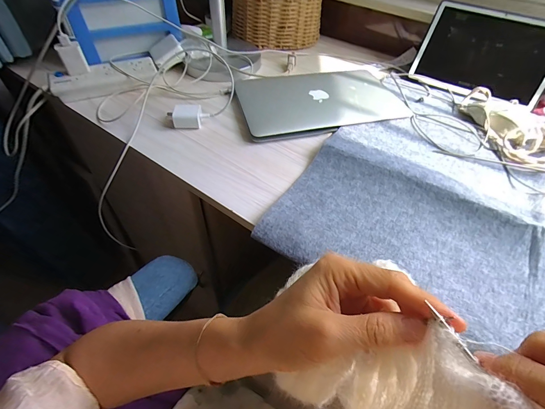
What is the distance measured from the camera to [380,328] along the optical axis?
16.3cm

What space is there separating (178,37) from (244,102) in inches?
11.04

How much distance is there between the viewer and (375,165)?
43.3cm

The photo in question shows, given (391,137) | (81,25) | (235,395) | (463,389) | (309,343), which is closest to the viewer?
(463,389)

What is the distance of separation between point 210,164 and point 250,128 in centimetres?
9.2

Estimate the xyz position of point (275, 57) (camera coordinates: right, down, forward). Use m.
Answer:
(0.008, -0.345, 0.691)

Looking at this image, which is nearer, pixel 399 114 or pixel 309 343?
pixel 309 343

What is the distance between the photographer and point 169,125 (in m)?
0.513

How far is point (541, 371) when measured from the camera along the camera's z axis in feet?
0.409

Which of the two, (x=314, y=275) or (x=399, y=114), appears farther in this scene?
(x=399, y=114)

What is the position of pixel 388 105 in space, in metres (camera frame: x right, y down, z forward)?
(0.217, -0.186, 0.553)

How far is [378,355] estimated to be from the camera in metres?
0.178

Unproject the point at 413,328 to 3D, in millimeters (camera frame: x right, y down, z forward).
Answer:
(80, 70, 166)

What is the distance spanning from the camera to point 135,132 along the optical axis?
0.495 metres

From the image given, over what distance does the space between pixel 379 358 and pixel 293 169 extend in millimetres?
312

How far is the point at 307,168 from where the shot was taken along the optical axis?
44.8cm

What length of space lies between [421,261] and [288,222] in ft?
0.533

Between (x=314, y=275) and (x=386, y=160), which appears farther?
(x=386, y=160)

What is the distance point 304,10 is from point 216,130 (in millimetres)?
407

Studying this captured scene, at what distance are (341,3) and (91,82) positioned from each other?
61.8 centimetres

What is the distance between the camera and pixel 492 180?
444 millimetres

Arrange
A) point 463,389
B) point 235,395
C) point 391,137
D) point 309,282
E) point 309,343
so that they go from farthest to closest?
1. point 391,137
2. point 235,395
3. point 309,282
4. point 309,343
5. point 463,389

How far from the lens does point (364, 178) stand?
0.430m
